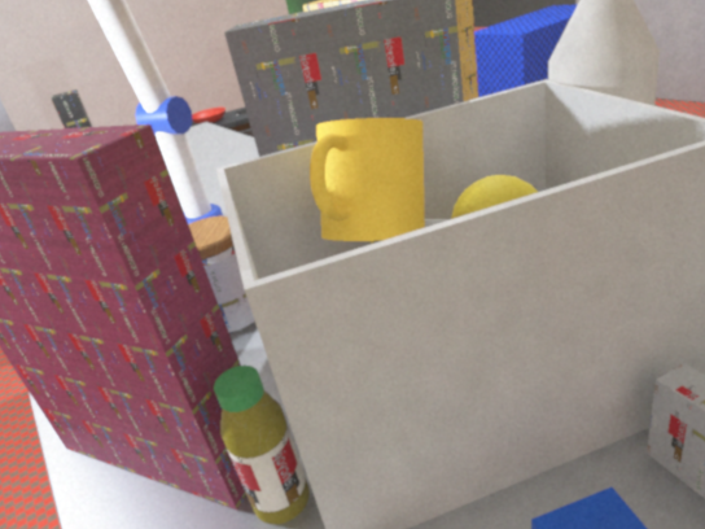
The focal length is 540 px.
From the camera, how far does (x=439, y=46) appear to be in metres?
0.48

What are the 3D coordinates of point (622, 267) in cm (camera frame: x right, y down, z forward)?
(16.4, 0.2, 32.2)

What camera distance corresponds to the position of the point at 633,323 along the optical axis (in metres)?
0.35

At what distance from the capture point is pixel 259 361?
0.56m

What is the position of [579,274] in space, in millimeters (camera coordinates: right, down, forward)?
(134, 6, 314)

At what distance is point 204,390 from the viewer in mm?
368

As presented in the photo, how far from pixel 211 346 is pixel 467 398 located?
174 millimetres

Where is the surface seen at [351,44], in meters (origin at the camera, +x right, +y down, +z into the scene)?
(-0.001, -0.199, 0.482)

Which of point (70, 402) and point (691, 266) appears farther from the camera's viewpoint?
point (70, 402)

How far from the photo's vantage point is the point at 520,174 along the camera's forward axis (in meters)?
0.50

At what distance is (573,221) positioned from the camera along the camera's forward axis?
0.29 metres

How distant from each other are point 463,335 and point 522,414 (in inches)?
3.52

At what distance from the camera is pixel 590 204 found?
293 mm

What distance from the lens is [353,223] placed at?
1.228 feet

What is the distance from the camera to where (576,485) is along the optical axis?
14.85 inches

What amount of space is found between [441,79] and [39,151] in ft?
1.12

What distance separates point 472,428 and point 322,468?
0.10m

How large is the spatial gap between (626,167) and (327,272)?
17.5cm

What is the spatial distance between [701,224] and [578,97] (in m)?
0.16
